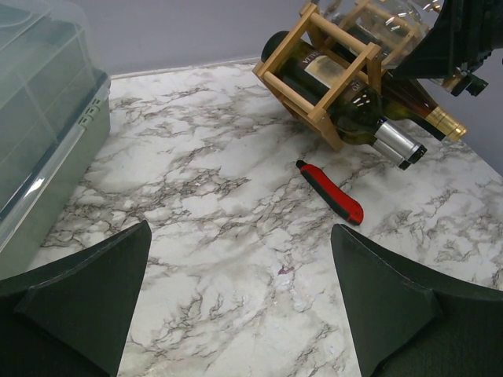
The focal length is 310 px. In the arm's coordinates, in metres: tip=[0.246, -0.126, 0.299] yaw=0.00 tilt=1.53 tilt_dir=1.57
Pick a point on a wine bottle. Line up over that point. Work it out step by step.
Wine bottle: at (310, 72)
Spot straight below the gripper: (205, 349)
Offset right in the image ≈ 0.110 m
Offset up in the image ≈ 0.342 m
Image right, in the arm's axes = (cos(yaw), sin(yaw)) = (cos(0.00), sin(0.00)) = (1.000, 0.000)
Image up, in the arm's axes = (-sin(yaw), cos(yaw)) = (0.000, 1.000)
Move = offset right × image right + offset up × image up = 0.110 × (1.000, 0.000) + 0.342 × (0.000, 1.000) = (0.110, 0.342) m
Target = tip + move = (0.246, -0.126) + (0.110, 0.342) = (0.356, 0.216) m
Length of the move = √(0.110² + 0.342²) = 0.359 m
Lined up before the move (within 0.02 m)? 0.359 ≥ 0.02, so no
